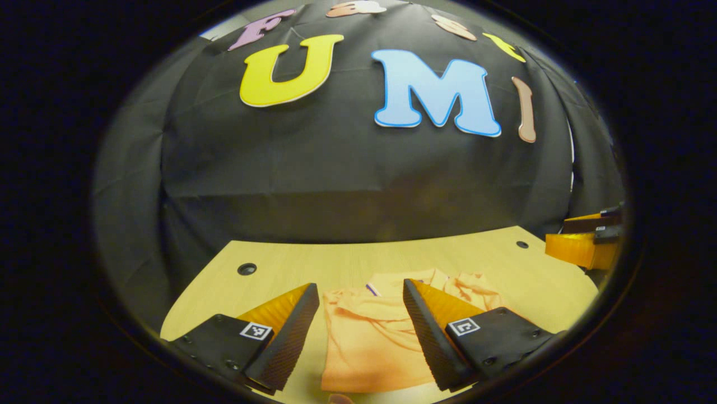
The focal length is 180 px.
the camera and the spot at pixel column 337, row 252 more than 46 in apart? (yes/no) no
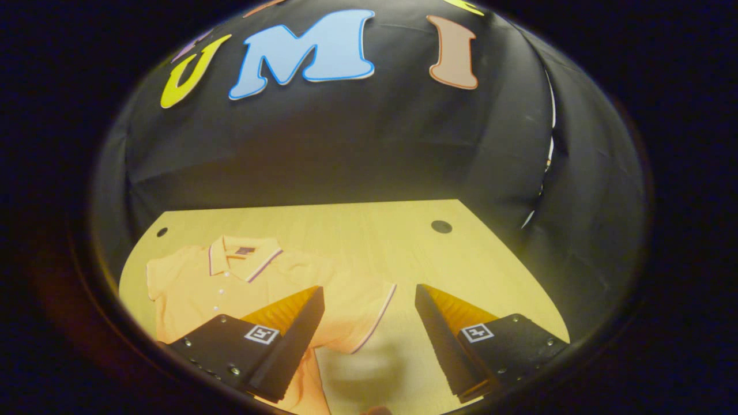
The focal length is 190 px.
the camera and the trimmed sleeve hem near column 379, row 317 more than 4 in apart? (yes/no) yes
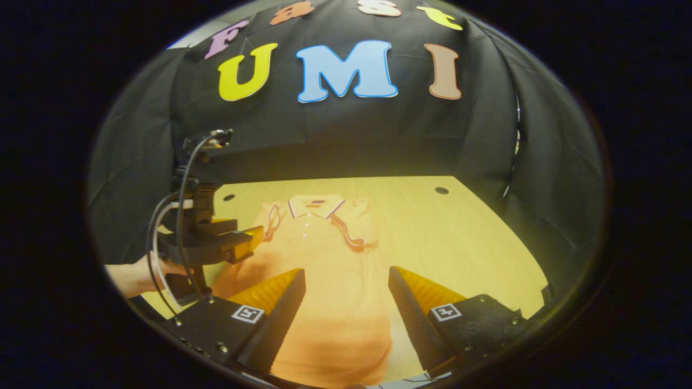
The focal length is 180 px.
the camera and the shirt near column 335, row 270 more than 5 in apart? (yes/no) yes
